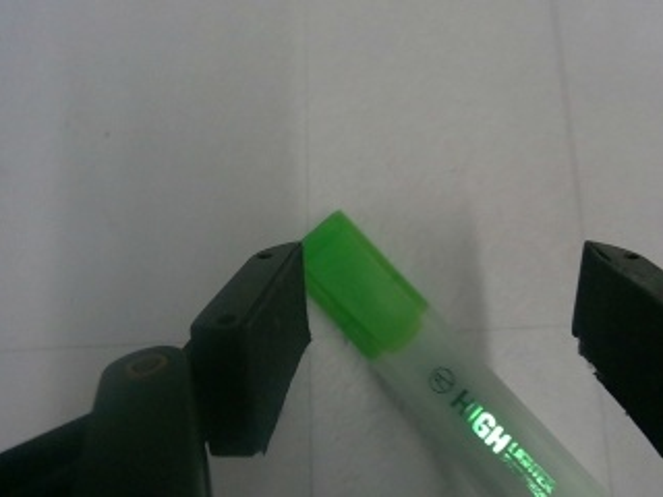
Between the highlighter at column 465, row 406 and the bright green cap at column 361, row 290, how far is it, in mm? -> 46
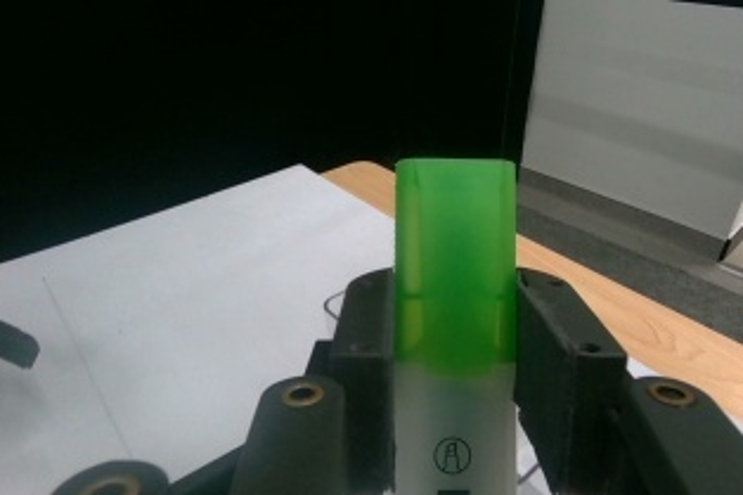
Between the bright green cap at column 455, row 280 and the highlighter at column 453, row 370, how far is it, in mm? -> 16
